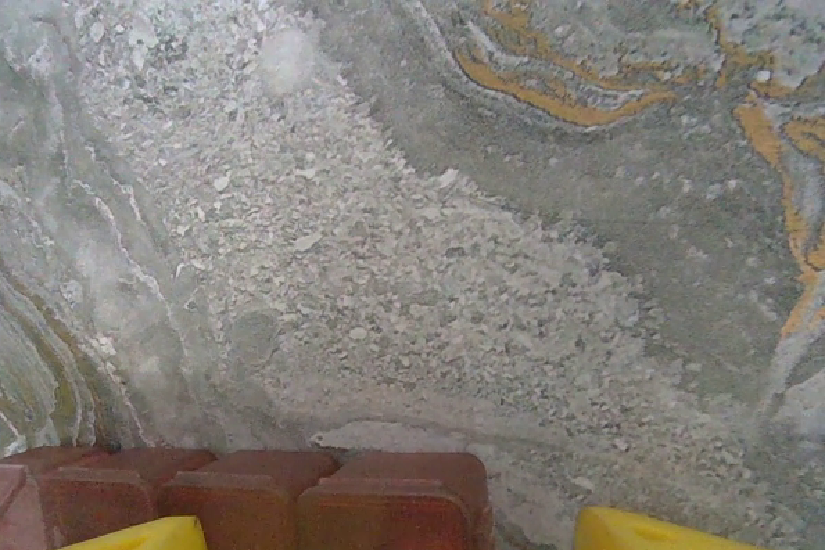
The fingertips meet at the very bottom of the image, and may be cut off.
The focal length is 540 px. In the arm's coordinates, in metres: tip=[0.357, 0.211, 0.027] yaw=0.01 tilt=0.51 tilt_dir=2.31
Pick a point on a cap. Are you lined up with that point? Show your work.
Cap: pixel (240, 498)
Spot straight below the gripper: (389, 537)
Gap right in the picture ≈ -0.023 m
Gap up in the picture ≈ 0.008 m
Picture right, in the arm's axes = (cos(yaw), sin(yaw)) = (cos(0.01), sin(0.01)) = (1.000, 0.010)
Picture up, in the arm's axes = (-sin(yaw), cos(yaw)) = (-0.010, 1.000)
Move = gap right · picture right + gap up · picture up = -0.023 · (1.000, 0.010) + 0.008 · (-0.010, 1.000) = (-0.023, 0.008) m
Goal = tip + move = (0.357, 0.211) + (-0.023, 0.008) = (0.334, 0.219) m
Length of the move = √((-0.023)² + 0.008²) = 0.024 m
Lined up (within 0.02 m)? 0.024 ≥ 0.02, so no
